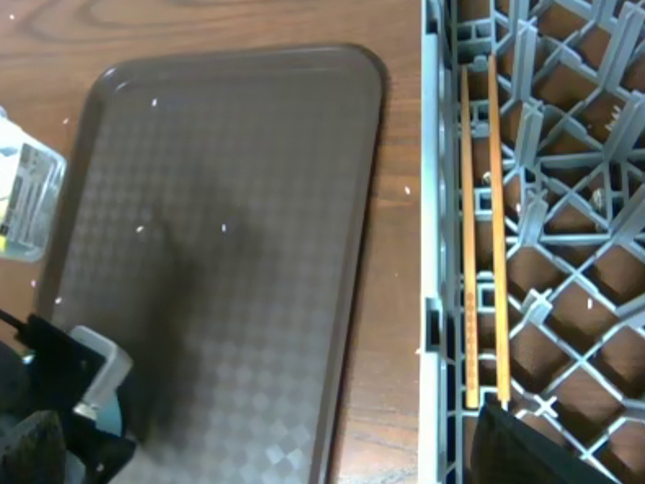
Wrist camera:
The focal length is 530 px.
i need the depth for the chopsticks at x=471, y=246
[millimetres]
366 mm
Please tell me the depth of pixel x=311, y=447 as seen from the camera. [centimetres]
37.9 cm
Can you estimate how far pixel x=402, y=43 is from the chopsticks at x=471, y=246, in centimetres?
18.5 cm
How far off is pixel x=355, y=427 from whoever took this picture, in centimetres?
37.7 cm
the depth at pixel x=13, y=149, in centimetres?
46.8 cm
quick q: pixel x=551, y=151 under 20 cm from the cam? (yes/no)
no
